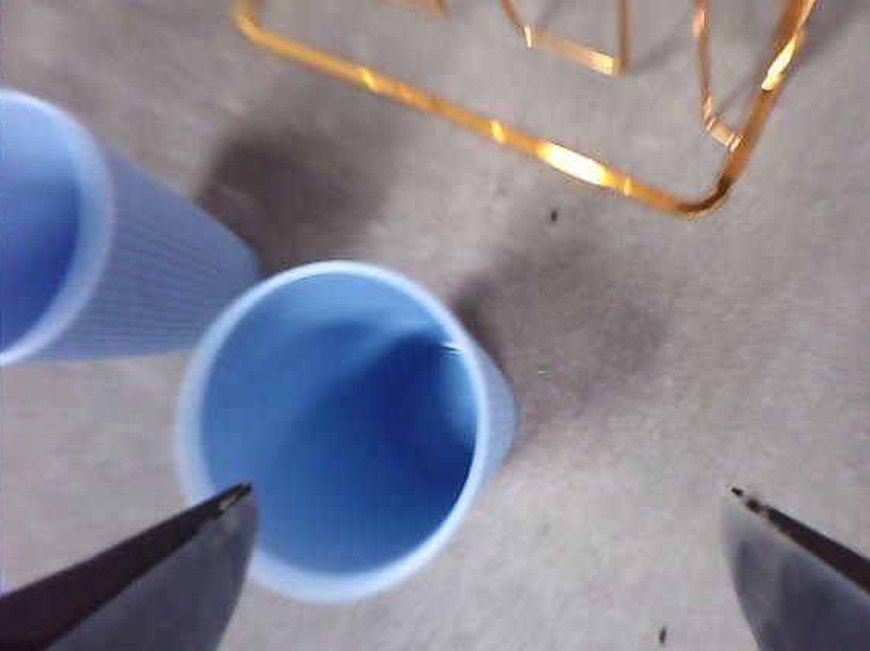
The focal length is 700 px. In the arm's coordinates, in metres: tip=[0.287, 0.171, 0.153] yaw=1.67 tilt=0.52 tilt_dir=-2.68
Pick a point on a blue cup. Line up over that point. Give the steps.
Blue cup: pixel (339, 393)
Where the gripper would land: (569, 476)
Error right in the picture ≈ -0.078 m
Error up in the picture ≈ 0.029 m
Picture right, in the arm's axes = (cos(yaw), sin(yaw)) = (cos(1.67), sin(1.67)) = (-0.099, 0.995)
Picture up, in the arm's axes = (-sin(yaw), cos(yaw)) = (-0.995, -0.099)
Move = error right × picture right + error up × picture up = -0.078 × (-0.099, 0.995) + 0.029 × (-0.995, -0.099) = (-0.021, -0.080) m
Target = tip + move = (0.287, 0.171) + (-0.021, -0.080) = (0.266, 0.091) m
Length of the move = √((-0.021)² + (-0.080)²) = 0.083 m
Lined up before the move (within 0.02 m)? 0.083 ≥ 0.02, so no
